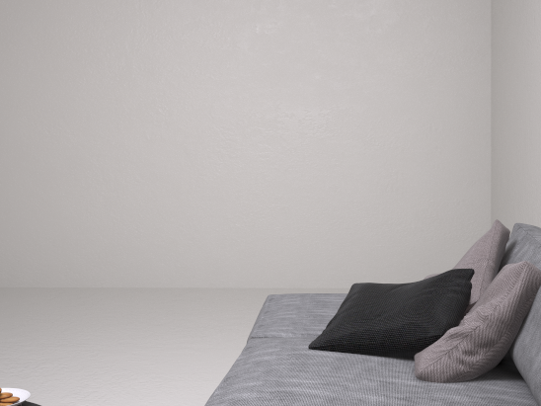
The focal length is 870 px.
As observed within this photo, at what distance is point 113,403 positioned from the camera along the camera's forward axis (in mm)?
3629

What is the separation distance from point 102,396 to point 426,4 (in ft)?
12.3

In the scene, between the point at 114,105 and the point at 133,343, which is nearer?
the point at 133,343

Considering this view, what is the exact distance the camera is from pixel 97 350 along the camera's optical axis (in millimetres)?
4584

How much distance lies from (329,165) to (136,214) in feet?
4.80

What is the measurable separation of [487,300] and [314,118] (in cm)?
422

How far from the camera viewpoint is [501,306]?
6.91 feet

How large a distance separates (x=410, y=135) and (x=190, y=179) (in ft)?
5.37

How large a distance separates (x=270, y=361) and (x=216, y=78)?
428 centimetres

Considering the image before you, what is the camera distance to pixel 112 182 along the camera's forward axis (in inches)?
258

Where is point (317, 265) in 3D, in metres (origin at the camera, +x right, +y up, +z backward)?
(0.34, -0.45, -6.38)

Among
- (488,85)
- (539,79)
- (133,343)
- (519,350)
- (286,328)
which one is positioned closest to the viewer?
(519,350)

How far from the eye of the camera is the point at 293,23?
629 centimetres

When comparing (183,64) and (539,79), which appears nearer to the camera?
(539,79)

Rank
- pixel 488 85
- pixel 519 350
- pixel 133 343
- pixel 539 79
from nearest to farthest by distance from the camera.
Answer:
pixel 519 350
pixel 539 79
pixel 133 343
pixel 488 85

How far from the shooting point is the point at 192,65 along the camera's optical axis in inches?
253

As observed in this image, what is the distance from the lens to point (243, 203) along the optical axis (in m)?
6.43

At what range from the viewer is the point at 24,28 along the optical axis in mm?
6568

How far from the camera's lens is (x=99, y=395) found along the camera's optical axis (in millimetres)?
3751

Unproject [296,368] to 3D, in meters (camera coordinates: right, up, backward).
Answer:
(0.07, -0.42, -2.24)

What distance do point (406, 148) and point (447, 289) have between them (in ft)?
12.7

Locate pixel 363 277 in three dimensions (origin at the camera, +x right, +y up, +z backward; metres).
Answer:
(0.68, -0.54, -6.34)

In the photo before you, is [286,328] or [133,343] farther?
[133,343]
